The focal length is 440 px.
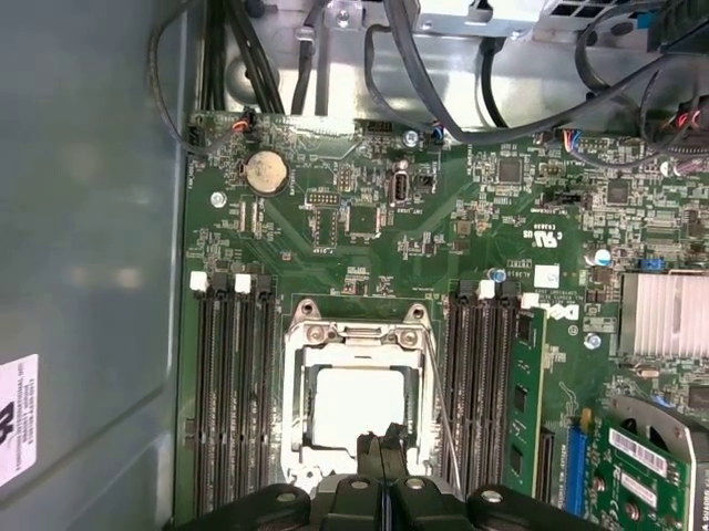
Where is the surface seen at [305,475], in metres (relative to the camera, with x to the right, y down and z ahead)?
(-0.024, 0.102, 0.219)

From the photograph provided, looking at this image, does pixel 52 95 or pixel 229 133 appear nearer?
pixel 52 95

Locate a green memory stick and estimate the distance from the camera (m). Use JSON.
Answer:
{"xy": [521, 410], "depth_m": 0.209}

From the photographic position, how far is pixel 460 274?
22.6cm

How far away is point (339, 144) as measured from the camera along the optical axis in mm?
222

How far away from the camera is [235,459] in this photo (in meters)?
0.220

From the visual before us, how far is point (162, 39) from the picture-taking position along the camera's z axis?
0.603 feet

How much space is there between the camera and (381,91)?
23.6 centimetres

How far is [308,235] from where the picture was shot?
222 mm

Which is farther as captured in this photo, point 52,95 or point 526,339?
point 526,339

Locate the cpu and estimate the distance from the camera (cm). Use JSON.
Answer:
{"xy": [355, 404], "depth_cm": 21.6}

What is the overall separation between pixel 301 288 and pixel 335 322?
0.024 metres

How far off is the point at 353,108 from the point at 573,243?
136 millimetres

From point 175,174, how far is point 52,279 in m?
0.102

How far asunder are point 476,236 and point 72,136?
17.7 cm

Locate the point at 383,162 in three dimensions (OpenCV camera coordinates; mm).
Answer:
(16, -56, 223)

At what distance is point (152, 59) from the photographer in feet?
0.577

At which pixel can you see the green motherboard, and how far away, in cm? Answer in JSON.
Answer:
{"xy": [366, 237], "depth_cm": 22.3}

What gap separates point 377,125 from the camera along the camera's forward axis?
0.217 metres
